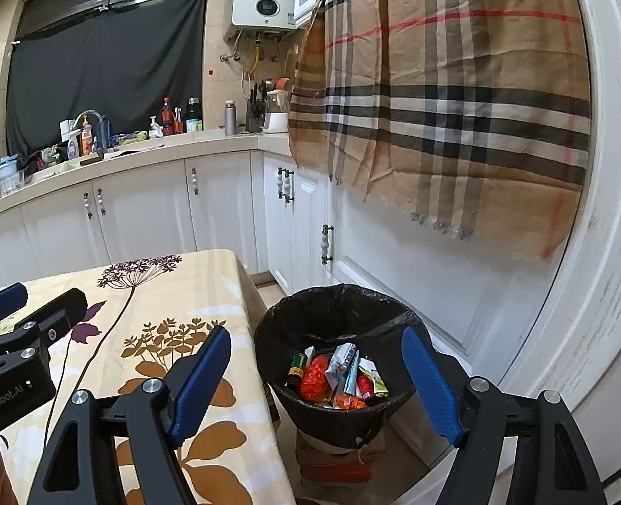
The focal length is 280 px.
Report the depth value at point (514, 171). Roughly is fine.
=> It's 25 centimeters away.
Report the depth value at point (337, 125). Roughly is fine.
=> It's 53 centimeters away.
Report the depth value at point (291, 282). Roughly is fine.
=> It's 117 centimeters away.
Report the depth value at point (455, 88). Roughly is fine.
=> It's 27 centimeters away.
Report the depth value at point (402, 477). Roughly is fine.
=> It's 53 centimeters away.
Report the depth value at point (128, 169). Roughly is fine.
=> It's 93 centimeters away.
